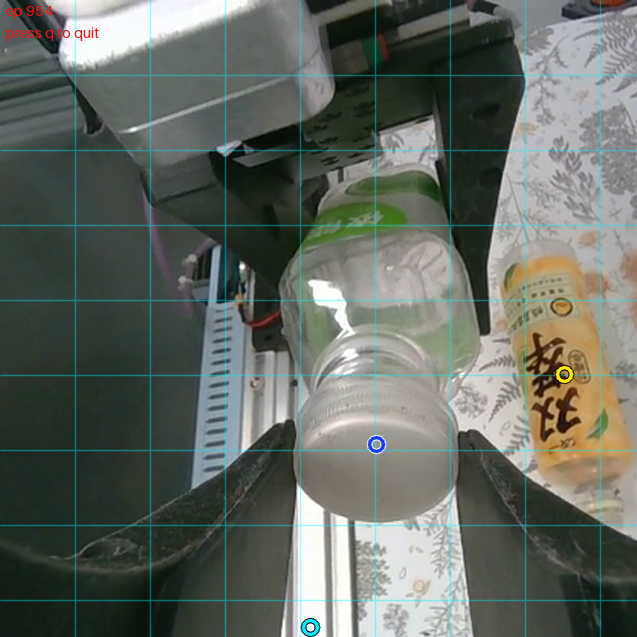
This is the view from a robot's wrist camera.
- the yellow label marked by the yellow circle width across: 6 cm
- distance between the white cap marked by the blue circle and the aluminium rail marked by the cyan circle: 34 cm
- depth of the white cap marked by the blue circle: 13 cm
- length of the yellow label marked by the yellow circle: 16 cm
